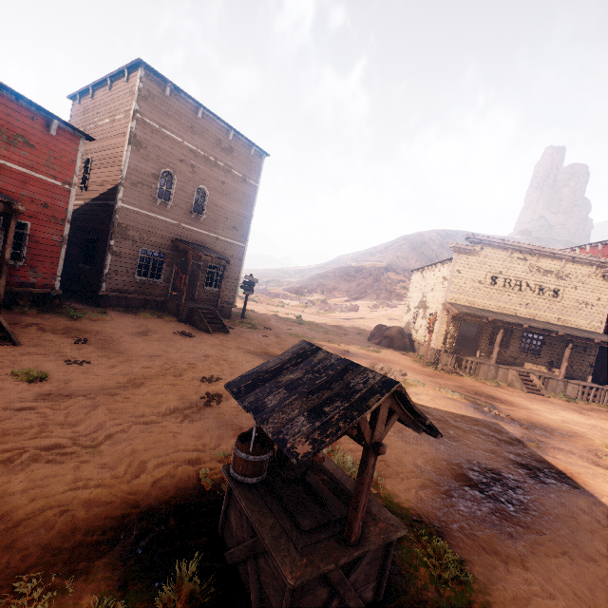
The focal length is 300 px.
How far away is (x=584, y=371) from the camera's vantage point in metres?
19.8

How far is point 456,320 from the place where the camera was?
67.1ft

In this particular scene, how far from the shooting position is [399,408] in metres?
2.84

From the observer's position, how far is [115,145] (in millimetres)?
14078

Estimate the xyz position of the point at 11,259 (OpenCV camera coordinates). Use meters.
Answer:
(-10.16, -1.54, 10.58)

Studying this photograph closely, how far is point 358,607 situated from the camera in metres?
2.87

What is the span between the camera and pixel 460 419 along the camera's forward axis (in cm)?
970

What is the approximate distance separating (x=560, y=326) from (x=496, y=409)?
41.1ft

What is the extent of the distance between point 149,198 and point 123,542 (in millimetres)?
14735

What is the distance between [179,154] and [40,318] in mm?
9940

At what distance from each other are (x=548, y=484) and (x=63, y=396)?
399 inches

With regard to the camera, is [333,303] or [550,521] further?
[333,303]

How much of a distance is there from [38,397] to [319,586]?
5833mm

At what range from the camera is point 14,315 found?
9.64 meters

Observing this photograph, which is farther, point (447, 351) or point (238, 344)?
point (447, 351)

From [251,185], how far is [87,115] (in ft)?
30.0

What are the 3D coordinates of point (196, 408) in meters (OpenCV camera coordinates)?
(-2.27, 2.19, 6.39)

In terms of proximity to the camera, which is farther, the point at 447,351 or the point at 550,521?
the point at 447,351

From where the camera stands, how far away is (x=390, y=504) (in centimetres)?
472

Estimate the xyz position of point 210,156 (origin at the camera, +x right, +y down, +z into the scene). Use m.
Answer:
(-5.15, -8.12, 16.72)

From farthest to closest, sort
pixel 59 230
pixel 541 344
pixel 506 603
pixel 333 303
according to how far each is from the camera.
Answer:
pixel 333 303 > pixel 541 344 > pixel 59 230 > pixel 506 603

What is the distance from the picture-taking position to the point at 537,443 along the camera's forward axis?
9023mm

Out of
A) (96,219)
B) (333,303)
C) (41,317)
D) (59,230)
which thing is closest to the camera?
(41,317)
